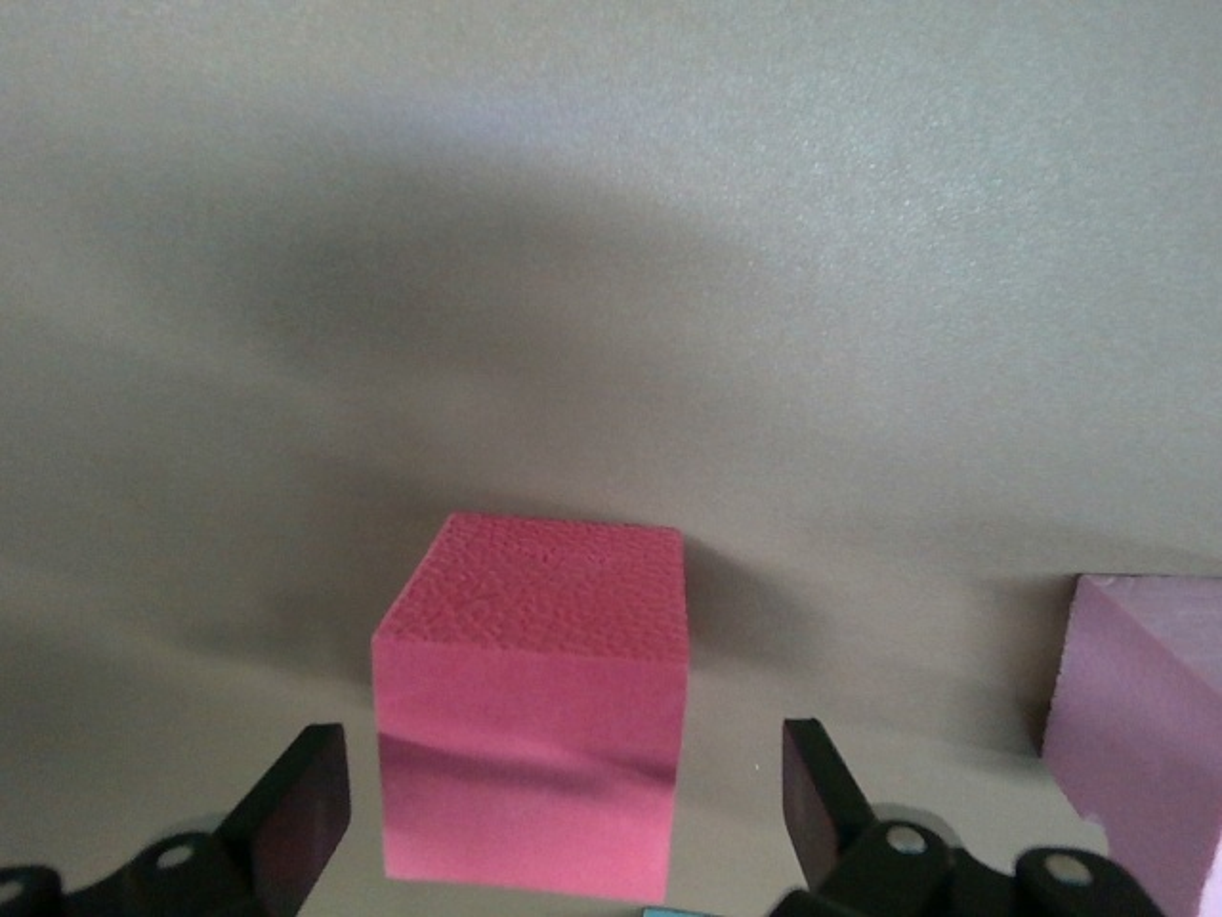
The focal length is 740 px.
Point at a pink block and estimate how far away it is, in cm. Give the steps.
Pixel: (531, 644)
Endpoints: (374, 691), (683, 717)
Size in pixels = √((683 − 374)² + (717 − 691)²) = 310 px
Physical size ≈ 5.6 cm
Distance from the camera = focal length × physical size ÷ size in pixels = 740 × 5.6 ÷ 310 = 13.4 cm
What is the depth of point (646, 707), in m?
0.131
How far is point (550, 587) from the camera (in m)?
0.153
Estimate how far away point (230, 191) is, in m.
0.165
